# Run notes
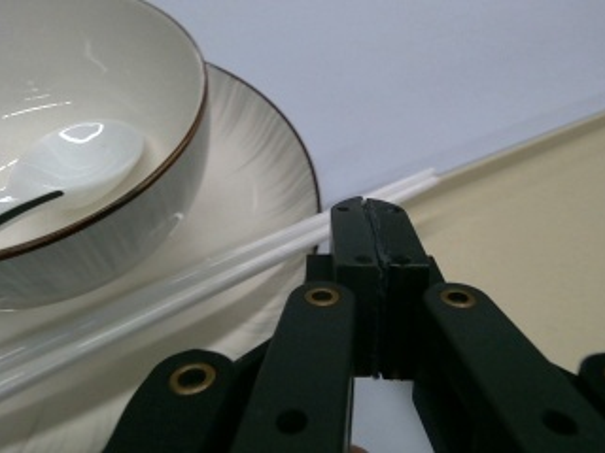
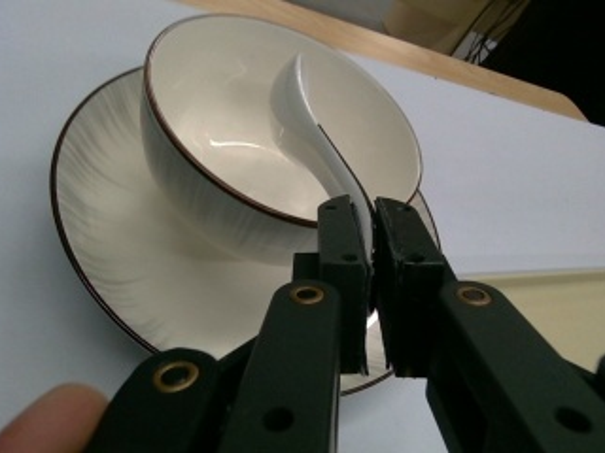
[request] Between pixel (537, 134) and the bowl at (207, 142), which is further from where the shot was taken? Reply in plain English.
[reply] It would be pixel (537, 134).
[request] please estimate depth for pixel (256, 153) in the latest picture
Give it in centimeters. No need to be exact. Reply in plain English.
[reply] 23 cm.
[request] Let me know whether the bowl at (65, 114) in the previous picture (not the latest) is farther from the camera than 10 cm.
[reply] yes
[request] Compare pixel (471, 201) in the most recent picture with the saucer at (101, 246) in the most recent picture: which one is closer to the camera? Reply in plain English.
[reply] Going with the saucer at (101, 246) in the most recent picture.
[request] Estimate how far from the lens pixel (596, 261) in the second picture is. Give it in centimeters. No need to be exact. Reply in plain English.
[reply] It's 35 cm away.
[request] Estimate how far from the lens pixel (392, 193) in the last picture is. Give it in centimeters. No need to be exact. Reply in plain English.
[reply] Close to 17 cm.
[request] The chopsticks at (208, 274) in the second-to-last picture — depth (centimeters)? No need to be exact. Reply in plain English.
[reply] Somewhere near 16 cm.
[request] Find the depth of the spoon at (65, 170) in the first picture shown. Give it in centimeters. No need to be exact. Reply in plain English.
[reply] The spoon at (65, 170) in the first picture shown sits about 18 cm away.
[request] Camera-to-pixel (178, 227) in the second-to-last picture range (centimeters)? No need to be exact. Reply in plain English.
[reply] Around 18 cm.
